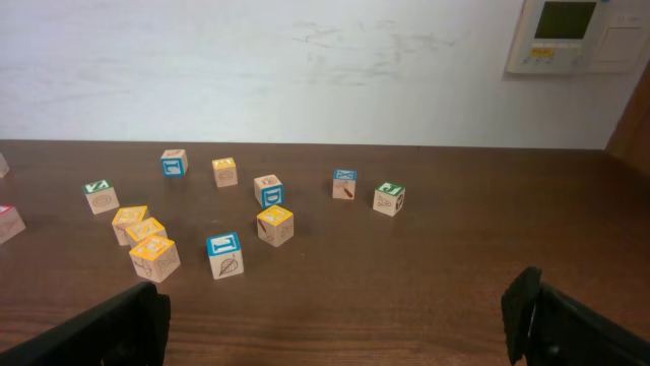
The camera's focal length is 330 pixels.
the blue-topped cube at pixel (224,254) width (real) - 3.0 cm
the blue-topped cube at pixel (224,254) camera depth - 31.5 cm
